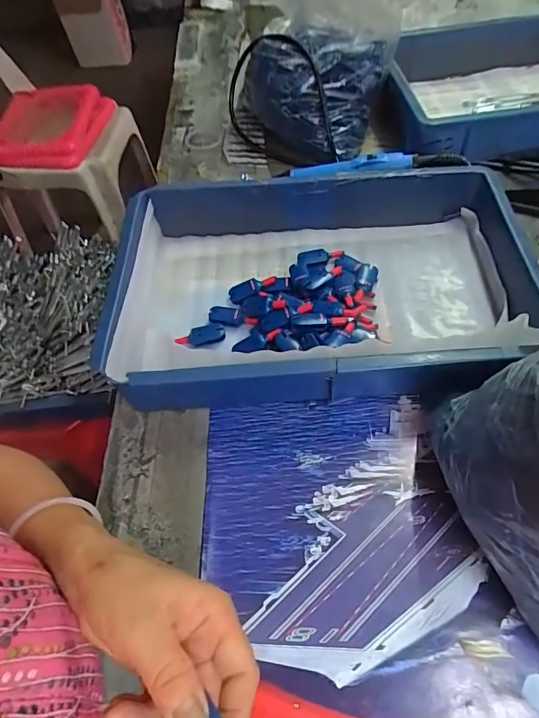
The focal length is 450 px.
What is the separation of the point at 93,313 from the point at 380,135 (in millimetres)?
513

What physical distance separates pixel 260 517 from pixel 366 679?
14.8 cm

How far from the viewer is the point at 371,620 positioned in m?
0.33

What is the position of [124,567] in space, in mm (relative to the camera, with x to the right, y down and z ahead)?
(-83, 121, 258)

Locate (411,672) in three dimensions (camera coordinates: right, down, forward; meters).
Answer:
(0.106, 0.234, 0.310)

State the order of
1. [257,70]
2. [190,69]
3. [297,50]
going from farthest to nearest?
[190,69]
[257,70]
[297,50]

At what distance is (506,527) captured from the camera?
27.6cm

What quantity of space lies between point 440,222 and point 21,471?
0.53 m

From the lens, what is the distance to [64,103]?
4.558 feet

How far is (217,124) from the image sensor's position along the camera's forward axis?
2.633 feet

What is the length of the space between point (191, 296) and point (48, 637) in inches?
14.65

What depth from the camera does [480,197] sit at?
1.738ft

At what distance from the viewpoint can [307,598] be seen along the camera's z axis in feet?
1.14

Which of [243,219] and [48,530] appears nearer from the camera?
[48,530]

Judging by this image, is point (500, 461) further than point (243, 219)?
No

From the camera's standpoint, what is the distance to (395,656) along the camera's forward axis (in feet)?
1.04

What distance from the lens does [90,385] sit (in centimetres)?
61.9

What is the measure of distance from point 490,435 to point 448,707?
0.20m

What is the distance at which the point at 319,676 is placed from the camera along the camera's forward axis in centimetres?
31.6

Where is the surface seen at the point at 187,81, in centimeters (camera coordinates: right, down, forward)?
(-14.8, -51.0, 89.3)

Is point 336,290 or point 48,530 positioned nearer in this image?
point 48,530

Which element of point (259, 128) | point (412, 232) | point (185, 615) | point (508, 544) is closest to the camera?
point (185, 615)

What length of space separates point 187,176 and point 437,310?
0.45 metres
